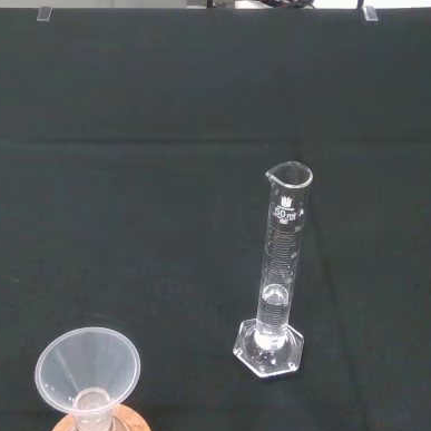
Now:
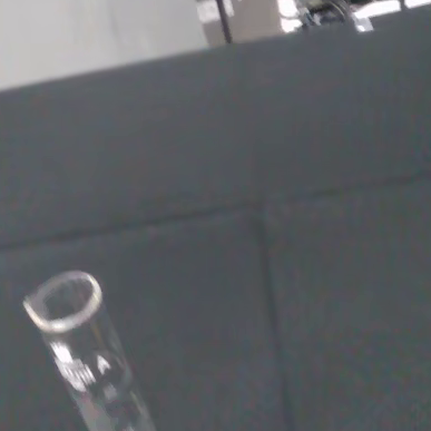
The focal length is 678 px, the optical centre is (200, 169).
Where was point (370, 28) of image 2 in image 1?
[375, 18]
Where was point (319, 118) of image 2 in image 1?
[340, 84]
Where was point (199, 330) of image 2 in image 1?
[264, 220]
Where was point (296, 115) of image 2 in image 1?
[323, 78]
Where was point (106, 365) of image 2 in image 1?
[302, 213]
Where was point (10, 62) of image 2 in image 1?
out of view
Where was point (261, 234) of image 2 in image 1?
[302, 162]
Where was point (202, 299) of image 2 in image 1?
[263, 200]
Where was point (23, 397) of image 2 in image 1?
[140, 246]
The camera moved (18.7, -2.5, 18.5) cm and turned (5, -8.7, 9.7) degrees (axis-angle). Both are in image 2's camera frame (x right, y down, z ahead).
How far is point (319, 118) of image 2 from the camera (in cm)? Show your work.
In image 1: (340, 84)
Lens distortion: small
With the camera's turn undone = (340, 84) rotated by (-5, 8.7, -9.7) degrees = (437, 109)
Parallax in x = 437 - 319 = 118 px
Pixels from centre = 437 - 200 = 237 px
Depth = (focal length * move right - pixels from centre * move ahead) / parallax = (678 * 18.7 - 237 * 18.5) / 118 = (12678.6 - 4384.5) / 118 = 8294.1 / 118 = 70.3 cm
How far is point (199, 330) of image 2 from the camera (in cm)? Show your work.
In image 1: (264, 220)
Lens distortion: small
With the camera's turn undone = (264, 220) rotated by (-5, 8.7, -9.7) degrees = (384, 261)
Parallax in x = 384 - 199 = 185 px
Pixels from centre = 384 - 200 = 184 px
Depth = (focal length * move right - pixels from centre * move ahead) / parallax = (678 * 18.7 - 184 * 18.5) / 185 = (12678.6 - 3404) / 185 = 9274.6 / 185 = 50.1 cm
